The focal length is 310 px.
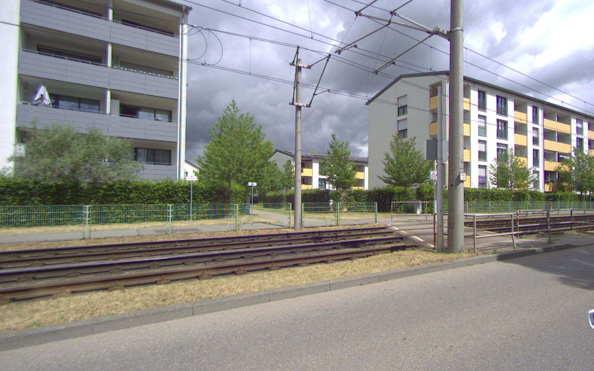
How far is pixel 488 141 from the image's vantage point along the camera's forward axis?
36.2m

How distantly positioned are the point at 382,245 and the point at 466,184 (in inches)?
1205

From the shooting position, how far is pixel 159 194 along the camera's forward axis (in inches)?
646

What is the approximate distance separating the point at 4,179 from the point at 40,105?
19.4 ft

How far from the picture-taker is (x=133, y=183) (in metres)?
15.7

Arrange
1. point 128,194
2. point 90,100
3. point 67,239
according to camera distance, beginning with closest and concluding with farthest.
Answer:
point 67,239
point 128,194
point 90,100

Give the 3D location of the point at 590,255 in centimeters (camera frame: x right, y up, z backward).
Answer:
(697, -158, -739)

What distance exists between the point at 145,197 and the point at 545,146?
50.0m

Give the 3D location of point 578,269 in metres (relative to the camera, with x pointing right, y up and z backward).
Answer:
(5.37, -1.55, -5.95)

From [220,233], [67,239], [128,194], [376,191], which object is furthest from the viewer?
[376,191]

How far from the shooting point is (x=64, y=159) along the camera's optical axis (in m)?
13.6

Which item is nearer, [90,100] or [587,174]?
[90,100]

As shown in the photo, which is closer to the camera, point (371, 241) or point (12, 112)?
point (371, 241)

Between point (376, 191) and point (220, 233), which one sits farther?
point (376, 191)

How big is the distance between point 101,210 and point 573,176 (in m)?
51.6

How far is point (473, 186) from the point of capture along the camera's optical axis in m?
29.5

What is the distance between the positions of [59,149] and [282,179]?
30.2 meters

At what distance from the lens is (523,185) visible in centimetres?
3981

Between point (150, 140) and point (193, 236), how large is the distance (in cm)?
1351

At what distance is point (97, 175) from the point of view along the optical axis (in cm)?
1678

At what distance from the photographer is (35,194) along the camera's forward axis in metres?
13.8

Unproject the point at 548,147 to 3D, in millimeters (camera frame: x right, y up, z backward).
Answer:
(35154, 5039, -43672)

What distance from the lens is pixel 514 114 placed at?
39.3m
